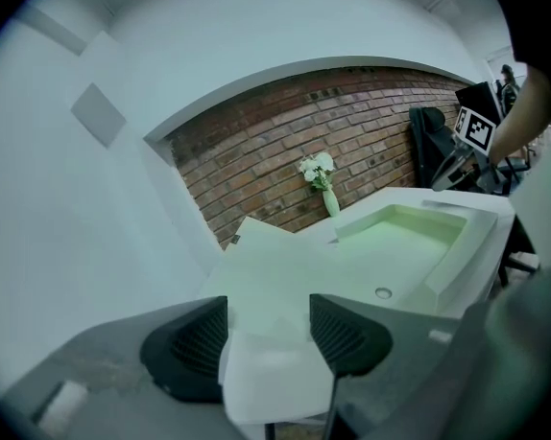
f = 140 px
[request] At what distance from the camera does point [275, 125] appear? Tell me briefly.
[reply] 579 millimetres or so.
[request] How far is point [258, 132] from where the picture was taken? Tell me briefly.
[reply] 578 millimetres.
[request] For this photo, is point [359, 230] or point [244, 216] closer to the camera? Tell me briefly.
[reply] point [359, 230]
